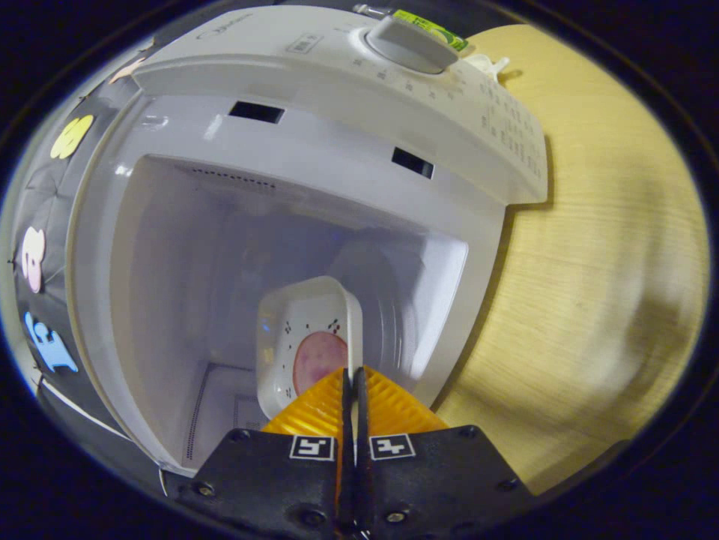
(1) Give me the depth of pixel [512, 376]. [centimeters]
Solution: approx. 11.5 centimeters
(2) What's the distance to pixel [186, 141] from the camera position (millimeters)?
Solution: approx. 69 millimeters
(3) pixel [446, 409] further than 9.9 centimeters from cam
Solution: yes
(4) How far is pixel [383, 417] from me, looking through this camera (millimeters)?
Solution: approx. 81 millimeters
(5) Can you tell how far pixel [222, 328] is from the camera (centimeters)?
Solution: approx. 34.9 centimeters
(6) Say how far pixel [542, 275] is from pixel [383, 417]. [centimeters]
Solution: approx. 12.9 centimeters
